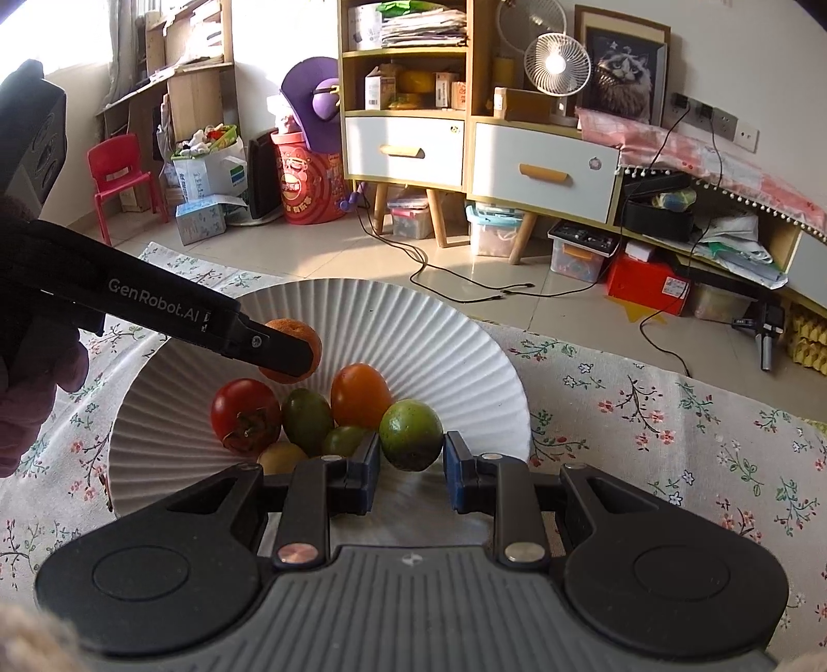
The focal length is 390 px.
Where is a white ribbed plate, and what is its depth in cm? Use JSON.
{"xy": [432, 355], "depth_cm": 21.3}
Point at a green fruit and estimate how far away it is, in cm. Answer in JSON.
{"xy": [412, 428], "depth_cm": 14.1}
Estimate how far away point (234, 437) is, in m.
0.16
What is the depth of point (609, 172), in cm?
73.3
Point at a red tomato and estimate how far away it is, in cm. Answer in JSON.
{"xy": [245, 414], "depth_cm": 15.8}
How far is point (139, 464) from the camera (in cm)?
14.3
